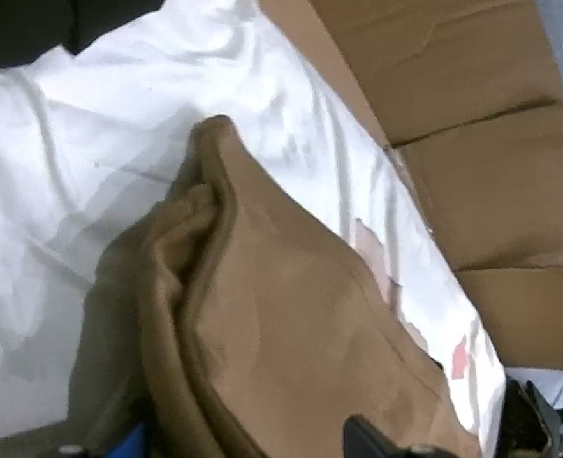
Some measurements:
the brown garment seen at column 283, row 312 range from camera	256 millimeters
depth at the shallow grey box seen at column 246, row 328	not in the image
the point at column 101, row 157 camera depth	188 millimeters
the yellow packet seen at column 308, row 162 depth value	not in this picture
